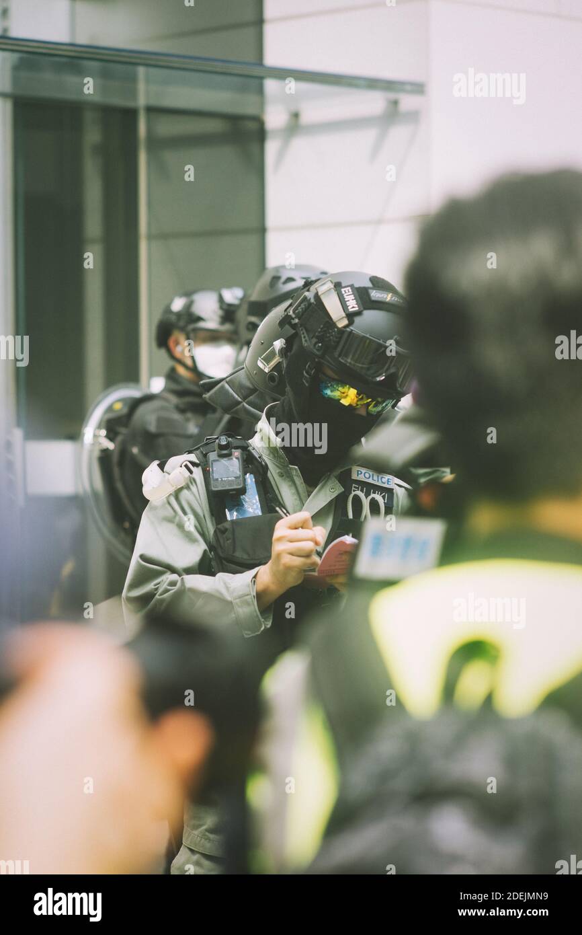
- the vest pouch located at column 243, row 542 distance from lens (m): 2.38
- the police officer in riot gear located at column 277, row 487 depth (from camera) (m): 2.45
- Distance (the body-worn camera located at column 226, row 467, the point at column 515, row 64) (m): 1.34
